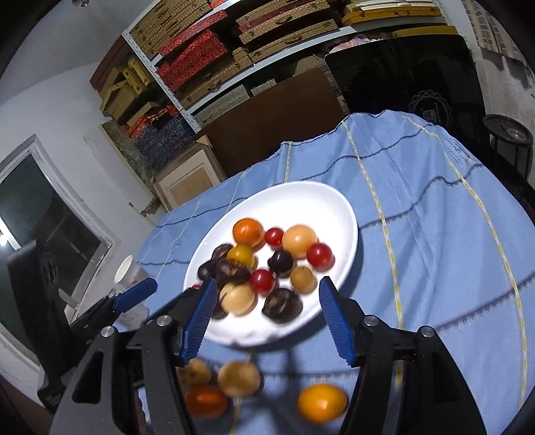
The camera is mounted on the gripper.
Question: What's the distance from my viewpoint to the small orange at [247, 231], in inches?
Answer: 11.1 in

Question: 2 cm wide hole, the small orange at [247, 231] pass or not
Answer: no

